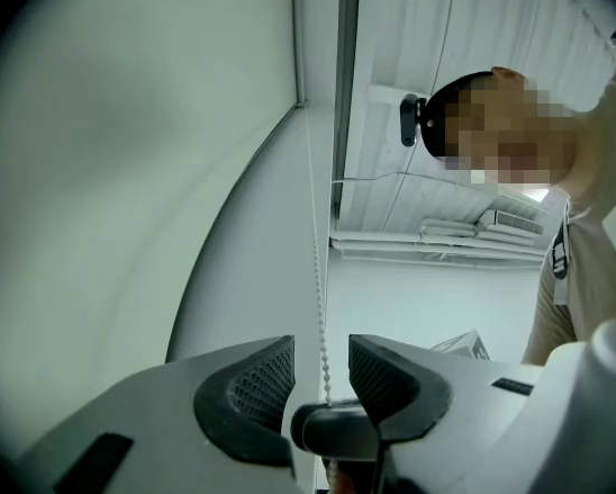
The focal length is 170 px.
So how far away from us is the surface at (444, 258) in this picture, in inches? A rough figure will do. Roughly 75in.
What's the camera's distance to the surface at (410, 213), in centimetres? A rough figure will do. The camera is 180cm from the surface at (410, 213).
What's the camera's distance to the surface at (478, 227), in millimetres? The depth is 1610mm.
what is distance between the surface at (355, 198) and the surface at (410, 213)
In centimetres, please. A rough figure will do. Around 71cm.
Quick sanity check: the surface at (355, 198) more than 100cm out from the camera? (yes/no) Yes.
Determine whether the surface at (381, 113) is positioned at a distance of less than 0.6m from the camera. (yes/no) No.
